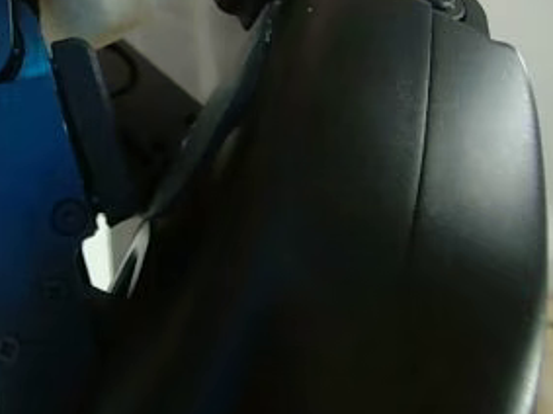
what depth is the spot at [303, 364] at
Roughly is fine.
About 0.06 m.
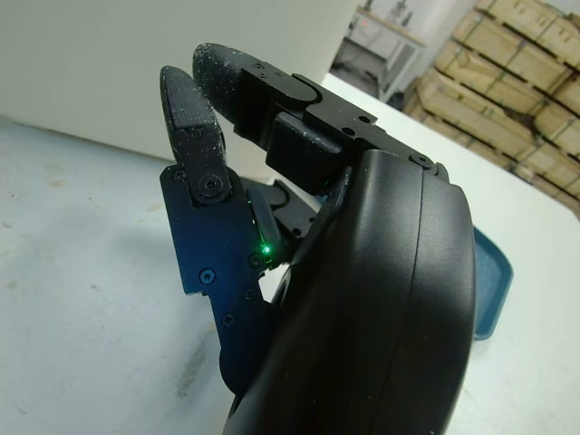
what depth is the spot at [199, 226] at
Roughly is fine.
About 0.08 m.
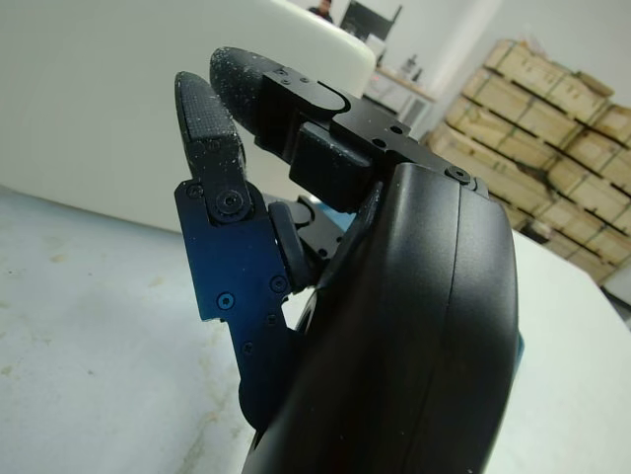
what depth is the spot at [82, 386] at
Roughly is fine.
About 0.13 m.
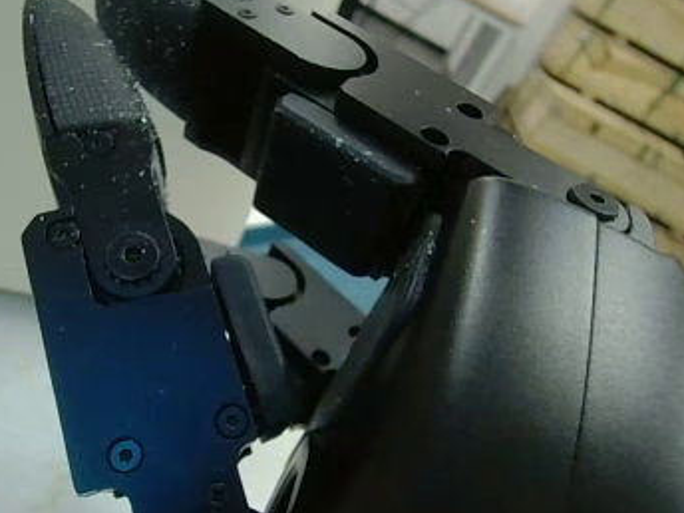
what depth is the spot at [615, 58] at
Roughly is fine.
About 2.76 m.
